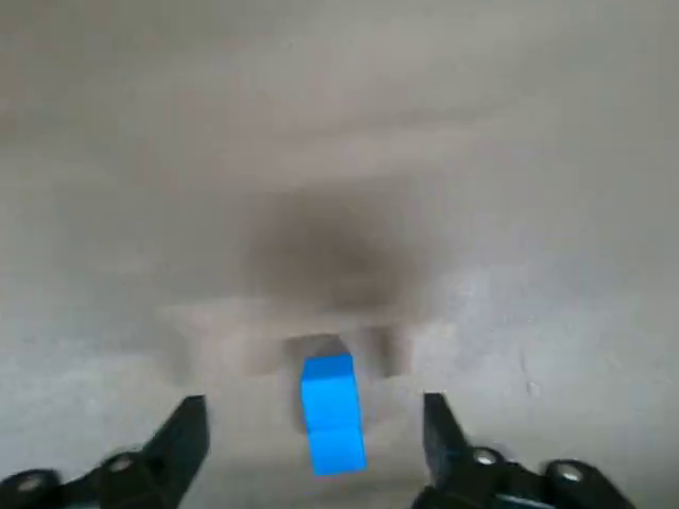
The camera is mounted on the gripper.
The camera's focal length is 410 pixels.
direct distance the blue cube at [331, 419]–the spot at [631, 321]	0.13 m
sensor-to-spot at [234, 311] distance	0.17 m
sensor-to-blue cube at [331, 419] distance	0.14 m
